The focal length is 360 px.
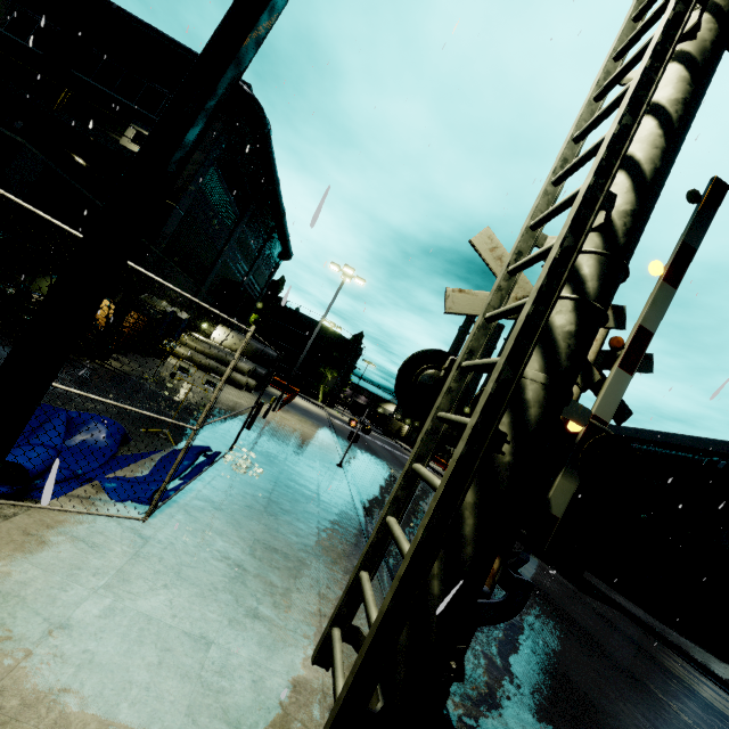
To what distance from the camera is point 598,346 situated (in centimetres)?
433

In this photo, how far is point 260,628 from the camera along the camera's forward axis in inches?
165

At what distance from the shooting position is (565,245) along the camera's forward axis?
8.02 ft

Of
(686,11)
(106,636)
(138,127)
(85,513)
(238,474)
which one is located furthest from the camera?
(138,127)

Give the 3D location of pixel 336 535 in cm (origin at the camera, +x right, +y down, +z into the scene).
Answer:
(-62, 380, 807)

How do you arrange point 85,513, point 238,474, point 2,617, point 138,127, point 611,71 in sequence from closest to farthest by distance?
1. point 2,617
2. point 611,71
3. point 85,513
4. point 238,474
5. point 138,127

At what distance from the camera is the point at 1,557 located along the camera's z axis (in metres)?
3.40

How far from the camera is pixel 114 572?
3.91 m

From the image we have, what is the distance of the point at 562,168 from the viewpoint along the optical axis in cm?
335

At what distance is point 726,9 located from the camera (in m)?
2.96

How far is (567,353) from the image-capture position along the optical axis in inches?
103

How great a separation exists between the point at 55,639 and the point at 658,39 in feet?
21.2

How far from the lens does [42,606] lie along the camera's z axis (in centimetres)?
314

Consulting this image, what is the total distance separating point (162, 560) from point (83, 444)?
307 centimetres

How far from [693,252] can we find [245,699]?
23.0ft

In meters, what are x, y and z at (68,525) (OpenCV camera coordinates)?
(-3.44, 1.87, 4.24)

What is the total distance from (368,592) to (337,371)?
61926 millimetres

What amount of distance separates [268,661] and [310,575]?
6.90ft

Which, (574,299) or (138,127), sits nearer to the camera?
(574,299)

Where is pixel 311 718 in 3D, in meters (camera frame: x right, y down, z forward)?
(-0.50, 3.31, 3.41)

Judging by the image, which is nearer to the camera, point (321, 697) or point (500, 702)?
point (321, 697)

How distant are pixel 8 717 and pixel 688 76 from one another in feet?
21.8

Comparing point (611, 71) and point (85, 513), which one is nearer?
point (611, 71)
